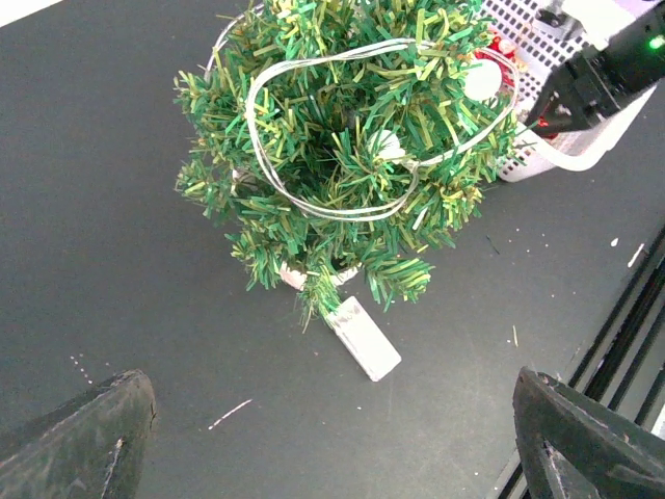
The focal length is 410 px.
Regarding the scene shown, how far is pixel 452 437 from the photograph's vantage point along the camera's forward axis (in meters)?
0.381

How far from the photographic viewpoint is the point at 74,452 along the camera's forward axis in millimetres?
68

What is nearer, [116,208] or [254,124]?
[254,124]

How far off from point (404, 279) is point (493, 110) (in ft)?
0.353

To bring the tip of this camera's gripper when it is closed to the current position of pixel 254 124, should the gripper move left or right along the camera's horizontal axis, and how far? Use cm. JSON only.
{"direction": "left", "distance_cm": 2.9}

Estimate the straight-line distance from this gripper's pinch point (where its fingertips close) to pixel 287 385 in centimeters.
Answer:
29.2

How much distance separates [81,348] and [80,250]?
0.304ft

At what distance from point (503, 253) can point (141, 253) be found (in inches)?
15.01

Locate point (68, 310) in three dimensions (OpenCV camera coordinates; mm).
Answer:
(-237, 51, 361)

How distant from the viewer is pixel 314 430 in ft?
1.187

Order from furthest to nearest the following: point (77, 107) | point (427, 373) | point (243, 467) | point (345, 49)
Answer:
1. point (77, 107)
2. point (427, 373)
3. point (243, 467)
4. point (345, 49)

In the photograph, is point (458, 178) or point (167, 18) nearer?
point (458, 178)

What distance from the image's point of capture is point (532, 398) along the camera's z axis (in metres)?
0.086

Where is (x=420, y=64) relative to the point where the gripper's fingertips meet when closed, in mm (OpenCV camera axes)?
(32, -104, 57)

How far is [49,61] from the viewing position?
17.47 inches

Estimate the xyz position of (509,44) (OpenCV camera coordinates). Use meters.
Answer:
(0.241, -0.286, 0.555)

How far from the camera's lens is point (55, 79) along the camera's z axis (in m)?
0.438

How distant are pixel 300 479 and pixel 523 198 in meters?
0.393

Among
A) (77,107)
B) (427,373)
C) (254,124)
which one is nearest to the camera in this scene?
(254,124)

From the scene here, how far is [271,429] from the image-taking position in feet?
1.168

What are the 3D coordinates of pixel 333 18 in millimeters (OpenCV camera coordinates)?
(0, -102, 176)

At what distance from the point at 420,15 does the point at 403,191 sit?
0.071m

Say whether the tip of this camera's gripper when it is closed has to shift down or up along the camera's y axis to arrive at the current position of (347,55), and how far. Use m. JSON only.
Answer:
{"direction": "up", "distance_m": 0.104}

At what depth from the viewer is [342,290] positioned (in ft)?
1.346

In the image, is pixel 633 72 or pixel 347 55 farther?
pixel 633 72

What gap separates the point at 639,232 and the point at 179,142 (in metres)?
0.562

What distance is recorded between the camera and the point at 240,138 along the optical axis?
18.3 cm
